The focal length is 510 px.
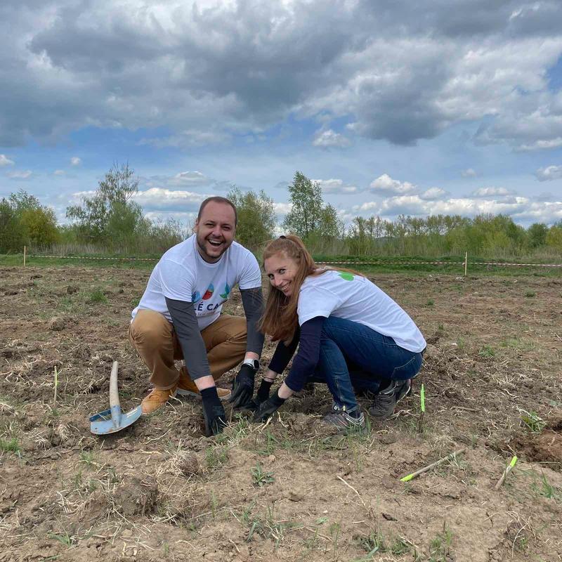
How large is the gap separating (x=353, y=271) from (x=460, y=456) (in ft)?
4.38

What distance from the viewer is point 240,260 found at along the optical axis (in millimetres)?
3609

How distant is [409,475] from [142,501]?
1289 millimetres

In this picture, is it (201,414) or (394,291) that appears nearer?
(201,414)

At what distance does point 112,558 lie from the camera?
1.94 m

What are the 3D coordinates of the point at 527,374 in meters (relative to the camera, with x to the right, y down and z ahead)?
(2.14, 0.81, 4.47)

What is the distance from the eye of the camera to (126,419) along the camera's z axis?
3168mm

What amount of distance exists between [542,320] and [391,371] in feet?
16.6

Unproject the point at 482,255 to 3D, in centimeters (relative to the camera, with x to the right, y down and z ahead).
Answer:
(874, -111, 2225)

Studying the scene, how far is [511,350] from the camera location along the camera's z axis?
17.5ft

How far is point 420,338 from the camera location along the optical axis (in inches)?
128

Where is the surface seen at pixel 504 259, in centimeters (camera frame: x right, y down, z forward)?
(834, -80, 1922)

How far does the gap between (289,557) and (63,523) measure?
39.3 inches

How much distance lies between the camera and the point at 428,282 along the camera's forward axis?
1297cm

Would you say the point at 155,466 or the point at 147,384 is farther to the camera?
the point at 147,384

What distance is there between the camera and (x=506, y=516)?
2.26m

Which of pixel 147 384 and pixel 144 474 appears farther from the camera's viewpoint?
pixel 147 384

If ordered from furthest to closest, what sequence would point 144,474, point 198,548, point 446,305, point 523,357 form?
point 446,305 > point 523,357 > point 144,474 > point 198,548

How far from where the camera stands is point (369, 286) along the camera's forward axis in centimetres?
318

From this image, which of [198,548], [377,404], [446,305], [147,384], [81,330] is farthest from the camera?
[446,305]

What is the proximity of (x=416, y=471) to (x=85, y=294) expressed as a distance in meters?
7.26

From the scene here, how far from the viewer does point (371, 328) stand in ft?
10.3

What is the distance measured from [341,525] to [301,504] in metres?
0.22
